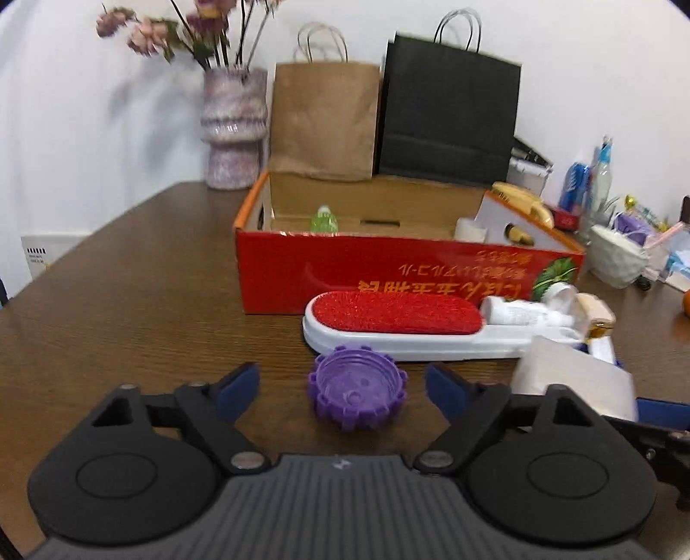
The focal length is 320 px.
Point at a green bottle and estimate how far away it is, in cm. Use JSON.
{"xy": [324, 222], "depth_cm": 35.3}
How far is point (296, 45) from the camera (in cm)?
51.4
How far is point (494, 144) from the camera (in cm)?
51.3
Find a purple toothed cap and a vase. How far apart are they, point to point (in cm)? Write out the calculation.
Purple toothed cap: at (355, 386), depth ≈ 16.9 cm
Vase: at (236, 111), depth ≈ 48.2 cm
Difference across the image ≈ 41.1 cm
Depth difference = 48.2 - 16.9 = 31.3 cm
Distance = √(difference across the image² + depth difference²) = √(41.1² + 31.3²) = 51.7 cm
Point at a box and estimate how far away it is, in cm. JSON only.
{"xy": [393, 241], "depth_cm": 22.2}
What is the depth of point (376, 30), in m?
0.496
